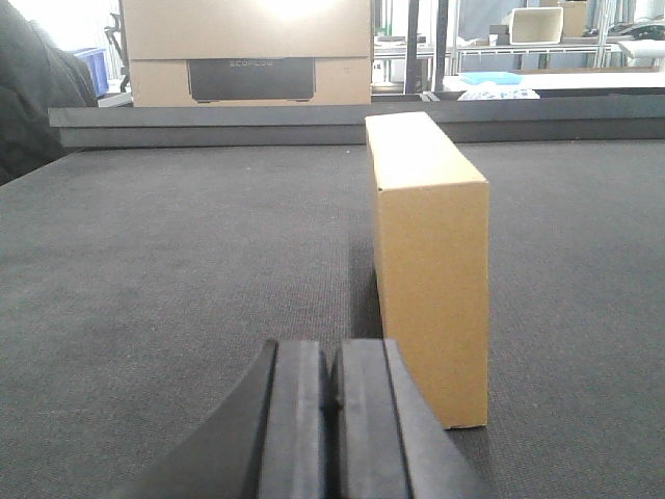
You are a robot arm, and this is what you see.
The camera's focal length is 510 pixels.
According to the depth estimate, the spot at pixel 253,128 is 100.0 cm from the camera.
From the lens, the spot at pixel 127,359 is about 37.9 cm away.
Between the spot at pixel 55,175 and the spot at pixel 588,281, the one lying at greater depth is the spot at pixel 55,175.
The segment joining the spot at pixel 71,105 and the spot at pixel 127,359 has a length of 100.1 cm.
